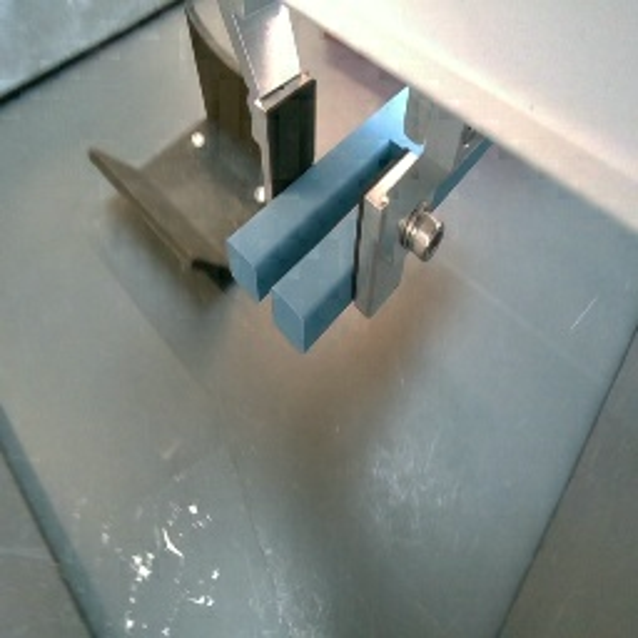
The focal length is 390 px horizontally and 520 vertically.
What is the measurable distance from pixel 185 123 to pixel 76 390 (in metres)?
0.201

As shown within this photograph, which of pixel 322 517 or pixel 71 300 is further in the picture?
pixel 71 300

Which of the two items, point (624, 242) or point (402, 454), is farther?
point (624, 242)

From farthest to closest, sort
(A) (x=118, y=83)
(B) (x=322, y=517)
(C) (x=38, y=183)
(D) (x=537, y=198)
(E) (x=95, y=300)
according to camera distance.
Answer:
(A) (x=118, y=83), (C) (x=38, y=183), (D) (x=537, y=198), (E) (x=95, y=300), (B) (x=322, y=517)

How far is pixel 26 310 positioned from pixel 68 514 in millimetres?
120

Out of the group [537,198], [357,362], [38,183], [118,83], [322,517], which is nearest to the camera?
[322,517]

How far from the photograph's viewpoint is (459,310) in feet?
0.814

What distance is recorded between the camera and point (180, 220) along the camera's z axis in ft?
0.885

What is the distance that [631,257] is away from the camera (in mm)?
262

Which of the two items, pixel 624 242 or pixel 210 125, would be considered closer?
pixel 624 242

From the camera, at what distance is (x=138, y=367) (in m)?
0.237

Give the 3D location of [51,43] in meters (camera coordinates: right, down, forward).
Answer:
(-0.258, -0.204, 0.381)

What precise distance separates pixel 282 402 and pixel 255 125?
0.411 ft

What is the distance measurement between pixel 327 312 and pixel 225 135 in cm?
24.1

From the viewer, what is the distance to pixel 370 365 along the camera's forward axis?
0.765 feet

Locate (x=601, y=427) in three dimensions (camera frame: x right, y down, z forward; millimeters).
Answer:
(150, 42, 200)

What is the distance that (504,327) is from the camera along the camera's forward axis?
0.241 meters

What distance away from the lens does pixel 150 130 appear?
34.2 cm

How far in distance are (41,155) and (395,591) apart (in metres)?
0.371

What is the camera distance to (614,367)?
0.227 meters

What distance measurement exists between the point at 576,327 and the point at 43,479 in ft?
1.042

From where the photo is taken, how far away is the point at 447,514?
194 millimetres

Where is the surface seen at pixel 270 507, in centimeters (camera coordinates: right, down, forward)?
(-2.1, 7.2, 19.9)
